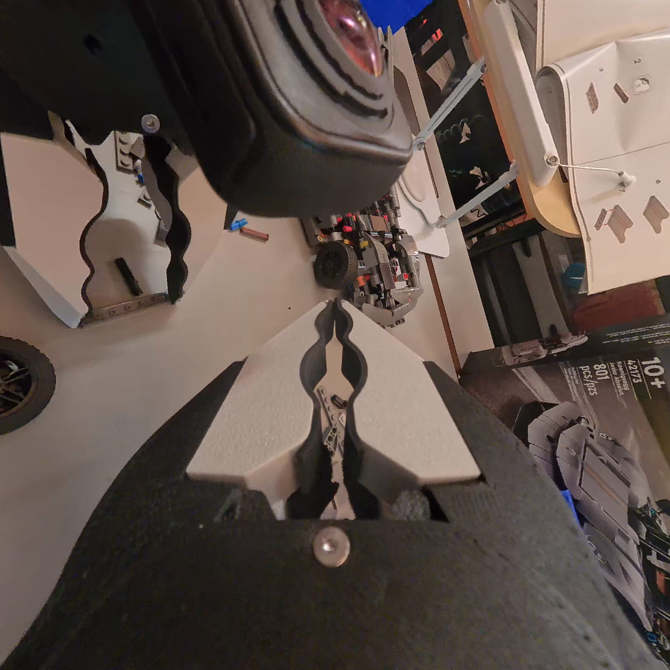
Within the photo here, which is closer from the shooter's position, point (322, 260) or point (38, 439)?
point (38, 439)

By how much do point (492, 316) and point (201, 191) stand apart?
1310 millimetres

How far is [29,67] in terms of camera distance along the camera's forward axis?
7.6 cm

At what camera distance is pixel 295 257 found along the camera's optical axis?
0.932 feet

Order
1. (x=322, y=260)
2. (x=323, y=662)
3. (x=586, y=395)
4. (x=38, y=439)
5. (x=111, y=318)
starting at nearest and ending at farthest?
1. (x=323, y=662)
2. (x=38, y=439)
3. (x=111, y=318)
4. (x=322, y=260)
5. (x=586, y=395)

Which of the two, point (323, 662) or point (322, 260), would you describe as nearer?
point (323, 662)

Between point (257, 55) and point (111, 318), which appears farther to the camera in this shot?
point (111, 318)

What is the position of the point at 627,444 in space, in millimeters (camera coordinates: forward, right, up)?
(317, 298, -110)

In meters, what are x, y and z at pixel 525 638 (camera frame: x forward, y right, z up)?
(0.041, 0.025, -0.040)

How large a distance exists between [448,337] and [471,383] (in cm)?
7.2

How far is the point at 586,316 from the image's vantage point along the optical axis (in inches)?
42.58

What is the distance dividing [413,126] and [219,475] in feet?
2.145

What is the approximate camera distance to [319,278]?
287 millimetres

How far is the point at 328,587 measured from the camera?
45mm

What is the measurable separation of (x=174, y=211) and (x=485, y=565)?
16.7 cm

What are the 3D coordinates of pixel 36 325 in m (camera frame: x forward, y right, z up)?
(0.154, -0.149, 0.005)

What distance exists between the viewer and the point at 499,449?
0.228 feet

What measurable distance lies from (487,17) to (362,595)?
519 mm

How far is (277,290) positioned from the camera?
0.857 feet

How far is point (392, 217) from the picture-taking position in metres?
0.348

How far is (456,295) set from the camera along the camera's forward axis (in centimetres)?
51.0

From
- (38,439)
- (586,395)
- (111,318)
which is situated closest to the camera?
(38,439)

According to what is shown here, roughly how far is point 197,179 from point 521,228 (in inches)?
50.77
